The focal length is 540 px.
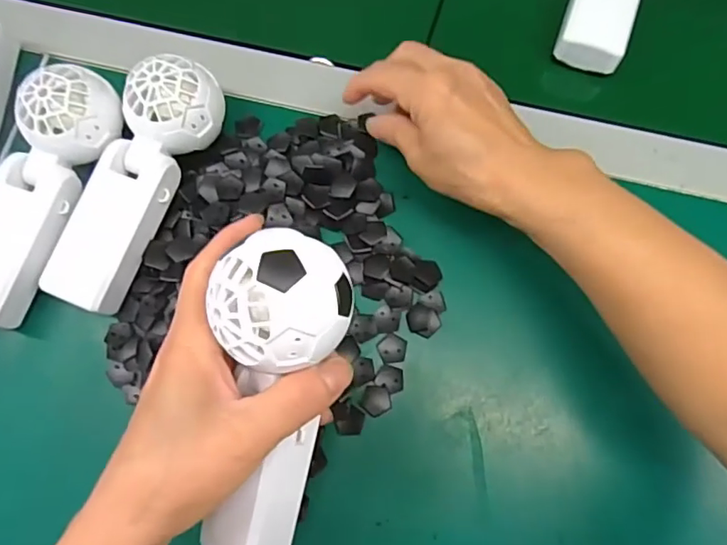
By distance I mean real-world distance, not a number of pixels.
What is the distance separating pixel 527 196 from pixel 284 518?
0.20 m

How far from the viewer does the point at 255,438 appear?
223 millimetres

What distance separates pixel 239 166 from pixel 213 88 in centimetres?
5.3

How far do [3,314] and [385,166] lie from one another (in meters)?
0.26

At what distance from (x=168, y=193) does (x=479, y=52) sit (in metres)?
0.41

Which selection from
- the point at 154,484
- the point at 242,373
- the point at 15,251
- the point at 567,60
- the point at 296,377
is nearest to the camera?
the point at 154,484

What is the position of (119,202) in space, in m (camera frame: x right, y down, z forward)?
(-0.152, -0.044, 0.340)

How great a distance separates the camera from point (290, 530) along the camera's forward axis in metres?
0.27

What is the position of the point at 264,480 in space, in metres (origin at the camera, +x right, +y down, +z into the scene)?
(-0.045, 0.095, 0.249)

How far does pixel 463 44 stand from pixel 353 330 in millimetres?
398

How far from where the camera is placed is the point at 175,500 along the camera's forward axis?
0.21 meters

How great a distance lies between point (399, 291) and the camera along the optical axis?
0.36 meters

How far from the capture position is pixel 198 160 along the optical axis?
38.1cm

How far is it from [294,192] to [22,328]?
19.8 centimetres

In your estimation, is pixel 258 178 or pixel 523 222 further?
pixel 258 178

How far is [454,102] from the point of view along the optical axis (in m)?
0.30

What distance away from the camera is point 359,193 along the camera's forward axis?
1.210ft

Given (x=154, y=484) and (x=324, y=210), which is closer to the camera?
(x=154, y=484)

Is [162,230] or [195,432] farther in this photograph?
[162,230]

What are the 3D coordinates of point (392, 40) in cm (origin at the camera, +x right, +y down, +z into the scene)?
(3.3, -26.4, 62.2)

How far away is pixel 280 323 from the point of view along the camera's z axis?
216 millimetres

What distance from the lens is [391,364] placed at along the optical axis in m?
0.35

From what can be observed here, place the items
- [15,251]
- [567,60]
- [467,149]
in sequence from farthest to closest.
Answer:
1. [567,60]
2. [15,251]
3. [467,149]
